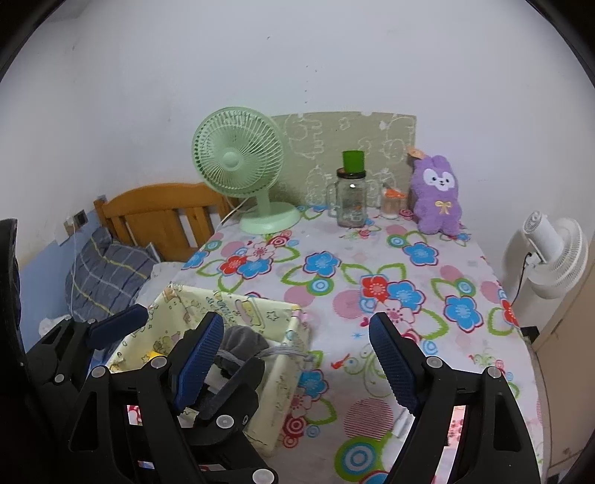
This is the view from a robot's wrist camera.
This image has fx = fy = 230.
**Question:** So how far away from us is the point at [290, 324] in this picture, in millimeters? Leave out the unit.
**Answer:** 223

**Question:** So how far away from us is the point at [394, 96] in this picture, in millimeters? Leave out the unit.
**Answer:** 457

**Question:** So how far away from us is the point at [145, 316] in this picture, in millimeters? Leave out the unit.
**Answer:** 148

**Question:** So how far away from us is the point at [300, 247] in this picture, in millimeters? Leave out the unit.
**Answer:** 517

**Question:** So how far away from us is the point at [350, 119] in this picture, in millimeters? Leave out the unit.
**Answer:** 531

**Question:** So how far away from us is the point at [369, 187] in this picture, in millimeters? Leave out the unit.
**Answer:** 631

